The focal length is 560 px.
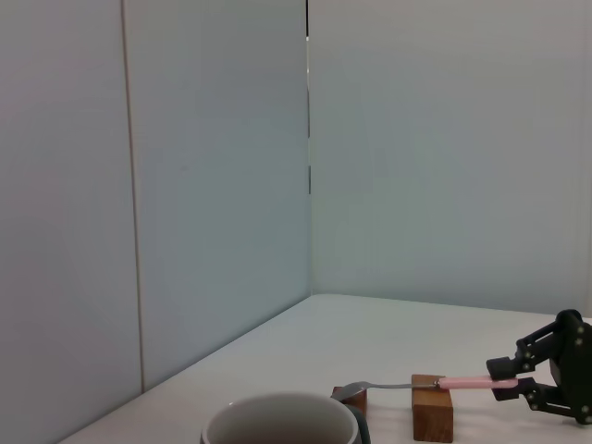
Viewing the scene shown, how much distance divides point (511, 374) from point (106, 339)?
34.0 centimetres

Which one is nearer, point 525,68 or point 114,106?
point 114,106

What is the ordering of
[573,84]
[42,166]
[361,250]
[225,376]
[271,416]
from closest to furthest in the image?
[271,416], [42,166], [225,376], [573,84], [361,250]

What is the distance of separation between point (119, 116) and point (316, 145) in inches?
16.52

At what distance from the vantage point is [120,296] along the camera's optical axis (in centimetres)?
51.4

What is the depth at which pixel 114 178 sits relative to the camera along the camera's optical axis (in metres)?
0.50

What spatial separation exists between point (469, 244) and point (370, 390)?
1.168 ft

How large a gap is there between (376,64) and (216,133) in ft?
1.00

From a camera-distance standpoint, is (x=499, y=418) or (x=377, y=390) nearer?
(x=499, y=418)

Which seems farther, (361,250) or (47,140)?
(361,250)

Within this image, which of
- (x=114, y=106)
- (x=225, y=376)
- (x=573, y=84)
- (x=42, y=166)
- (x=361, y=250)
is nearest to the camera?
(x=42, y=166)

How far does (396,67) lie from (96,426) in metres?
0.61

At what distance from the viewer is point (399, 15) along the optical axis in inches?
31.57

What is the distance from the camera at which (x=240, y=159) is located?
2.277 ft

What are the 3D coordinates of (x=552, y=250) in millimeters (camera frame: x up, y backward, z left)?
(-35, -771, -356)

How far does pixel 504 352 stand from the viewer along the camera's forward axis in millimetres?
620

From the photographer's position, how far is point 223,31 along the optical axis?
2.125 ft

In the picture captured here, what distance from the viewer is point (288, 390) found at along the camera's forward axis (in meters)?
0.54

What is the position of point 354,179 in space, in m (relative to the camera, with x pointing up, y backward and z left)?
(0.068, -0.861, -0.099)

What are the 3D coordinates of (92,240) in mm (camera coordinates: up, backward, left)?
(-13, -480, 167)

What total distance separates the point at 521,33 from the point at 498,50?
0.110 feet

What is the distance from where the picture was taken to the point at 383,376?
565 millimetres

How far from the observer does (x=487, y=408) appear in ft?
1.60
